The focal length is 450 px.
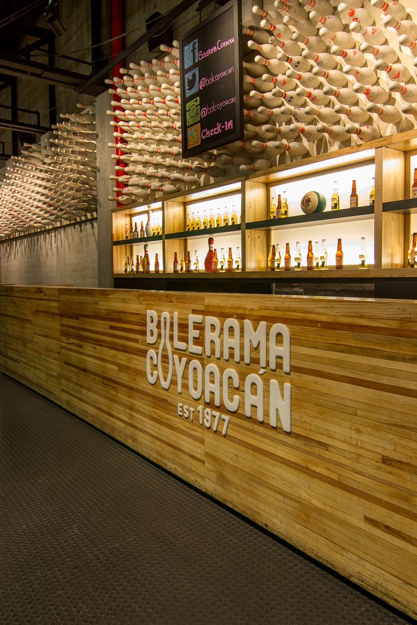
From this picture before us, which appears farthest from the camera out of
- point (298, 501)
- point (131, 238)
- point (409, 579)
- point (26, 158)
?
point (26, 158)

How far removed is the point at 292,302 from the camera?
5.21 ft

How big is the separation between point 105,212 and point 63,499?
493 centimetres

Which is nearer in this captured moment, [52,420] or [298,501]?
[298,501]

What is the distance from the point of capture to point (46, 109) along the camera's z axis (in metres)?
8.77

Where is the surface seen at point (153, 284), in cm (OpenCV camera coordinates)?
(-66, -34, 529)

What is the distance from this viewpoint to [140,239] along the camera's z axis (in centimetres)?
547

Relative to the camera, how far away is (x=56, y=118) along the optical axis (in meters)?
8.33

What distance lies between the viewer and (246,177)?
12.8ft

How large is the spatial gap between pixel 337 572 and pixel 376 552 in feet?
0.65

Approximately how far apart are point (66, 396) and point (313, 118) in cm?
281

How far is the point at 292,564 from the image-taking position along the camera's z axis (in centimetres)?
153

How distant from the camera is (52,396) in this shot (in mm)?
3586

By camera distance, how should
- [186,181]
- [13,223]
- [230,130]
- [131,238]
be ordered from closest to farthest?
[230,130], [186,181], [131,238], [13,223]

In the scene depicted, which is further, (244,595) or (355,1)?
(355,1)

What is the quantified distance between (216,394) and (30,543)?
0.91m

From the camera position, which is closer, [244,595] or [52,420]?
[244,595]

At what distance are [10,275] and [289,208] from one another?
8746mm

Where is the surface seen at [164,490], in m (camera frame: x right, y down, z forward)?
(-0.21, 0.83, 2.07)

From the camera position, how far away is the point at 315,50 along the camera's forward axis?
124 inches

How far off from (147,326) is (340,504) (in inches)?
52.3

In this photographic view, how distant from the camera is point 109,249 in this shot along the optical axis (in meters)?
6.19

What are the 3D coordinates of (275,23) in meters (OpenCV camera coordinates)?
(0.48, -2.09, 3.22)
